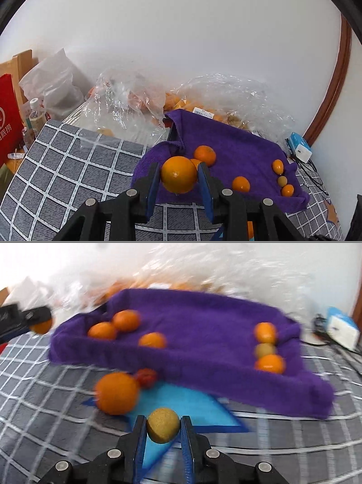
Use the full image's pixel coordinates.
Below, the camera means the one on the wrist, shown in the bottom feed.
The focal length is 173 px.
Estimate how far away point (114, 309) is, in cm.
30.0
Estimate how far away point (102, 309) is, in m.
0.29
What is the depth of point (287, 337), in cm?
19.1
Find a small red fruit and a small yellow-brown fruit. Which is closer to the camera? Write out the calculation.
Small red fruit: at (146, 377), depth ≈ 17.9 cm
Small yellow-brown fruit: at (163, 428), depth ≈ 10.6 cm
Depths: 10.6 < 17.9
Closer to the camera: small yellow-brown fruit
